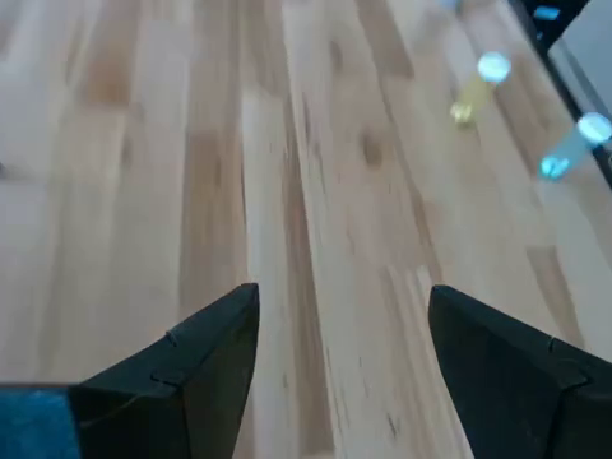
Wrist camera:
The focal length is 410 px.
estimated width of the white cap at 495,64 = 28 millimetres
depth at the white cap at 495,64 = 357 millimetres
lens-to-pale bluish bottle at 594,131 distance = 344 millimetres
